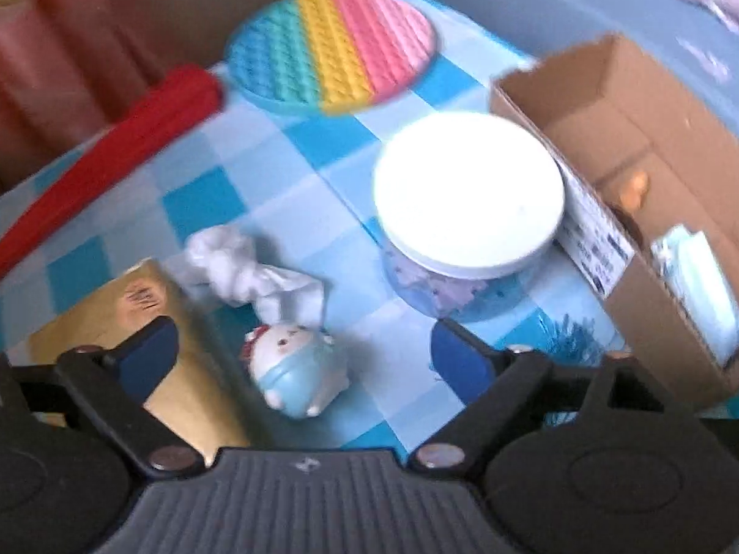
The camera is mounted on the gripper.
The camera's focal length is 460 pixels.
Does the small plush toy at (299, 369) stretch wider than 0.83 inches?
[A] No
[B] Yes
[B] Yes
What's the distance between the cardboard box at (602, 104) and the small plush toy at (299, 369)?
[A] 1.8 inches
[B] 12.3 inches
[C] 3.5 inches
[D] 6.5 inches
[B] 12.3 inches
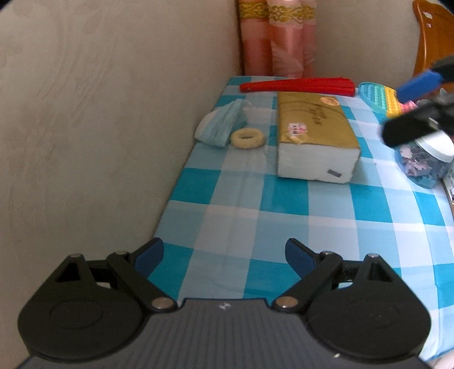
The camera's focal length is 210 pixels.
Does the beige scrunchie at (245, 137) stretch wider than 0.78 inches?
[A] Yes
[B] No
[A] Yes
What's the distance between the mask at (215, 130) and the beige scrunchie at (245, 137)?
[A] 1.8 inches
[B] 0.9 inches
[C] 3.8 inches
[A] 1.8 inches
